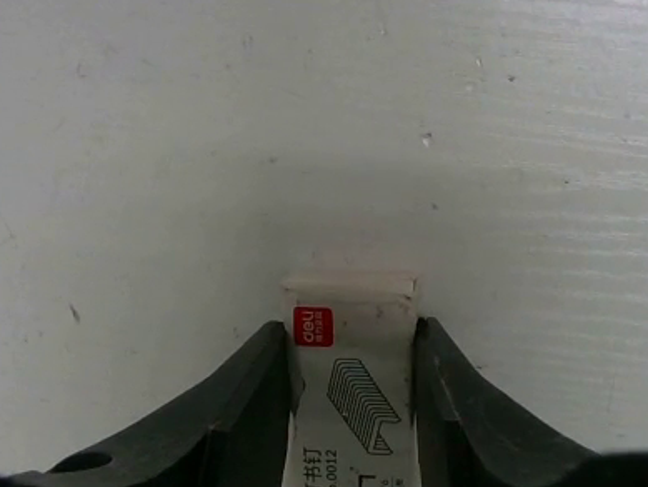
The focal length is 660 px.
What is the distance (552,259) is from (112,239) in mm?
104

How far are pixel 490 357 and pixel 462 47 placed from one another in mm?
68

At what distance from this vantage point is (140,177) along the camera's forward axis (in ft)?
0.525

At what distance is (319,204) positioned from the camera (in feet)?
0.492

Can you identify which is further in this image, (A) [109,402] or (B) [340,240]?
(A) [109,402]

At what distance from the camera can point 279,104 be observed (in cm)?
14.8

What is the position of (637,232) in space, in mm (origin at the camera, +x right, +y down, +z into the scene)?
(66, -2, 133)

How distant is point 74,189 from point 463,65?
0.098 meters

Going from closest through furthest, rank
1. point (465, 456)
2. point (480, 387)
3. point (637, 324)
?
point (465, 456) < point (480, 387) < point (637, 324)

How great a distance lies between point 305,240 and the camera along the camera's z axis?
0.500 ft

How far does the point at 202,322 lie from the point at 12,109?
0.069 meters

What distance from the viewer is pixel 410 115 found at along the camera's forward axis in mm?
140

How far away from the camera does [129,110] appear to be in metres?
0.157

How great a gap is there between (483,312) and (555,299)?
1.6 cm

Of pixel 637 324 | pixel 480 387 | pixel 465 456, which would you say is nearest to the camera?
pixel 465 456

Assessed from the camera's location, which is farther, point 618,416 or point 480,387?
point 618,416

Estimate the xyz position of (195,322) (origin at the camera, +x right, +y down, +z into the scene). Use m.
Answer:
(-0.031, 0.019, 0.164)

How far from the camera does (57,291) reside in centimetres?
17.3

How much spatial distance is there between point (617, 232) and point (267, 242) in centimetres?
7.8

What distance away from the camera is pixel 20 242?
173 millimetres

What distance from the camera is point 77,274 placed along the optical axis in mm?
170

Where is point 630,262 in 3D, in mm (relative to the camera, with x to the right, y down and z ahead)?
(65, 4, 135)

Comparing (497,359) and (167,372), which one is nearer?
(497,359)
